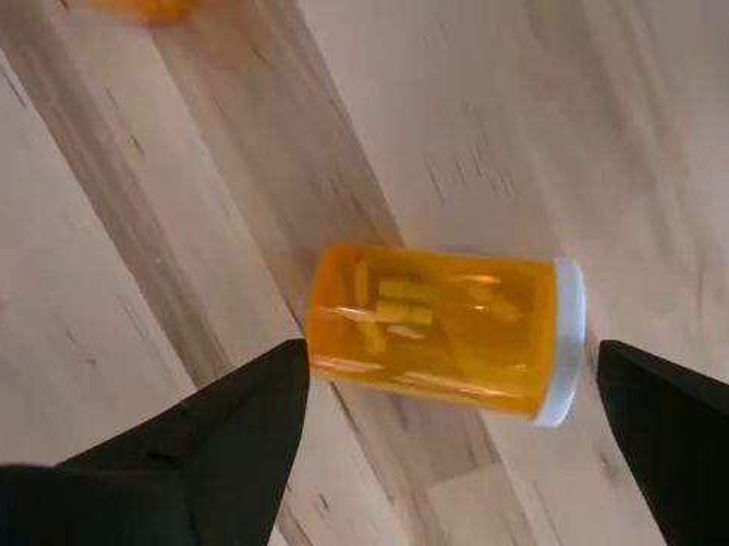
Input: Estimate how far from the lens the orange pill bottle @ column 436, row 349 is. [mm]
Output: Roughly 127 millimetres.
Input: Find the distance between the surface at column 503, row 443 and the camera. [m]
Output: Roughly 0.165 metres.
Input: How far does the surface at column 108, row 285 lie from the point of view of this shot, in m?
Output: Roughly 0.173 metres.
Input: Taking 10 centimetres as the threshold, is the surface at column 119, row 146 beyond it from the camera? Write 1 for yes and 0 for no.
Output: 1
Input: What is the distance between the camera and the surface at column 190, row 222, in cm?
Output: Roughly 16.3 centimetres.
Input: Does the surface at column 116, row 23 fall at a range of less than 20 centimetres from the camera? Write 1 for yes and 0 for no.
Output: 1
